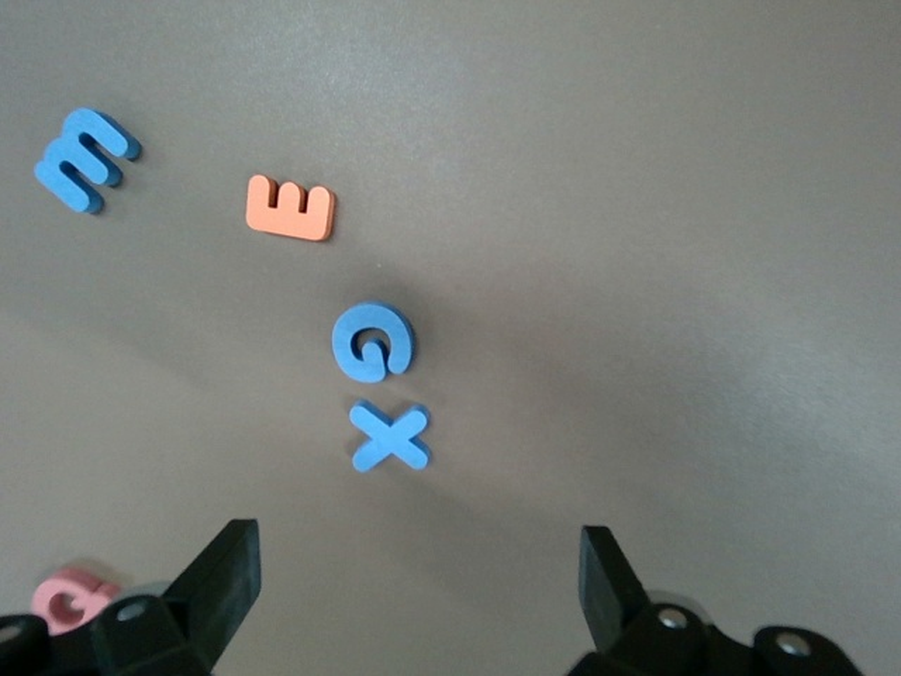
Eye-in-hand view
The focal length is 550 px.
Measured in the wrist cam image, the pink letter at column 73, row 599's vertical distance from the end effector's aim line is 6.8 cm down.
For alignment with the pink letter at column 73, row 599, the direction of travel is left.
